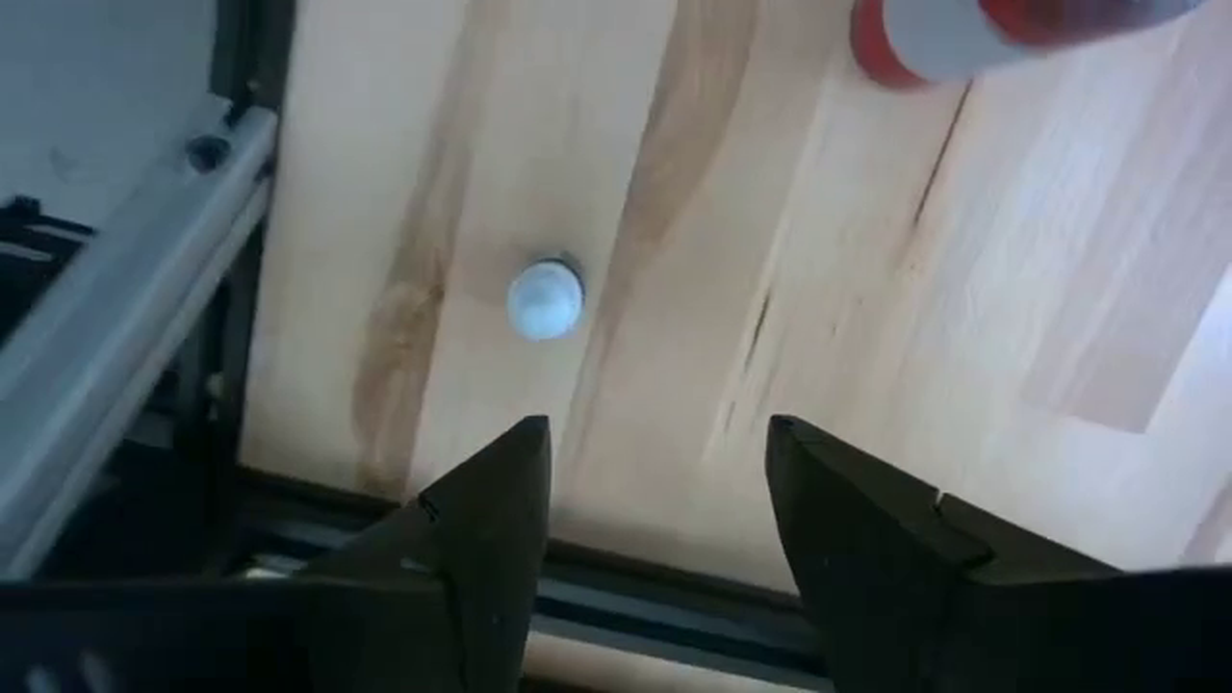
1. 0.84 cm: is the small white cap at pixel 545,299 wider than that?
yes
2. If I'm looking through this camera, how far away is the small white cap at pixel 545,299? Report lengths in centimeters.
15.2 cm
